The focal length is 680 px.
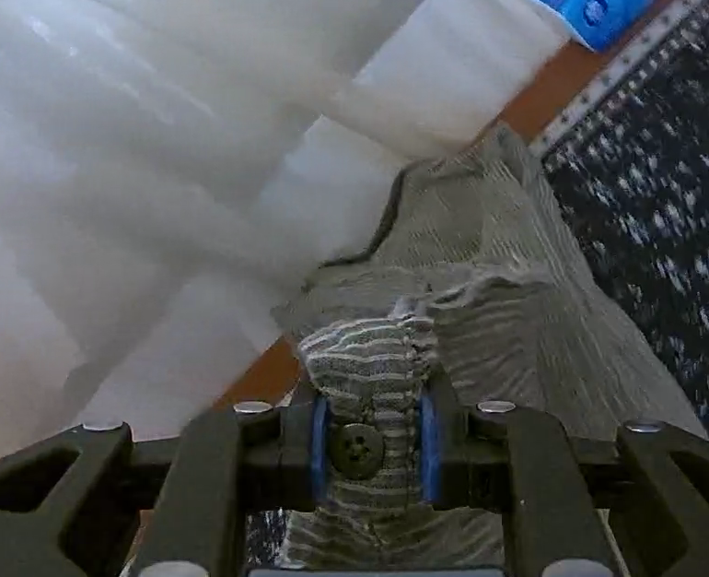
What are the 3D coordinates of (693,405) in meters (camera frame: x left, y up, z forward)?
(-0.168, -0.061, 0.311)

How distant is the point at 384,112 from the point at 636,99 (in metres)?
0.25

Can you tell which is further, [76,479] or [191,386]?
[191,386]

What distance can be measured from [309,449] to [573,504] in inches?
1.64

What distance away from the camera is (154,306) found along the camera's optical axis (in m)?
0.69

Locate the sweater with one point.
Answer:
(479, 316)

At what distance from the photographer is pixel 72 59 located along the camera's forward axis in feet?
1.72

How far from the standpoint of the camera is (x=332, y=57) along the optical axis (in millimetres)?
591

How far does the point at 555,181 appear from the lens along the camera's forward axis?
470mm

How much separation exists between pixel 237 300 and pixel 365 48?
0.934 feet

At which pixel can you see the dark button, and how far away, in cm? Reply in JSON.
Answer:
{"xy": [356, 450], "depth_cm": 13.2}

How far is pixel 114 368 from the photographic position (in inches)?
29.07

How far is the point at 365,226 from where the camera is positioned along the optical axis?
2.190ft

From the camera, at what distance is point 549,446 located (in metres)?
0.09

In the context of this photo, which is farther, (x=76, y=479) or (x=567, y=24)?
(x=567, y=24)

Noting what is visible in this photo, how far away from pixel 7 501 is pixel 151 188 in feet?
1.84

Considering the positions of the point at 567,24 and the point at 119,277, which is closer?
the point at 567,24

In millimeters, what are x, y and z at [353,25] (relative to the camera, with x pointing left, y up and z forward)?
(2, 235, 584)

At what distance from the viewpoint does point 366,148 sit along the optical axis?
627 mm
